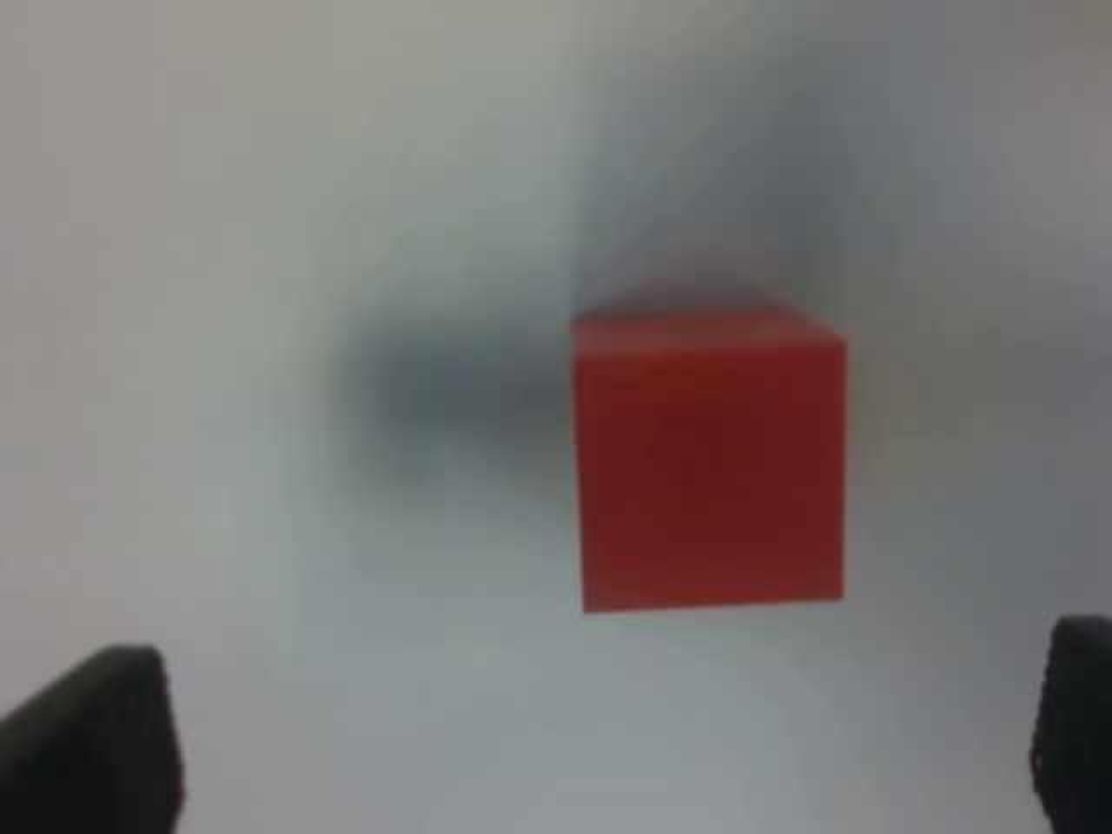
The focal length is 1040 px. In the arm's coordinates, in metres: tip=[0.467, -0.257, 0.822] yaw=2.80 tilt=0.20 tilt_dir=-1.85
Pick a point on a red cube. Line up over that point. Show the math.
Red cube: pixel (708, 409)
Going straight down, the gripper lands at: (585, 565)
Offset right in the picture ≈ 0.019 m
Offset up in the picture ≈ 0.025 m
Picture right, in the arm's axes = (cos(yaw), sin(yaw)) = (cos(2.80), sin(2.80)) = (-0.942, 0.335)
Picture up, in the arm's axes = (-sin(yaw), cos(yaw)) = (-0.335, -0.942)
Move = offset right × picture right + offset up × picture up = 0.019 × (-0.942, 0.335) + 0.025 × (-0.335, -0.942) = (-0.026, -0.017) m
New position = tip + move = (0.467, -0.257) + (-0.026, -0.017) = (0.441, -0.274) m
Distance to move = √((-0.026)² + (-0.017)²) = 0.031 m
Lined up before moving (within 0.02 m)? 0.031 ≥ 0.02, so no
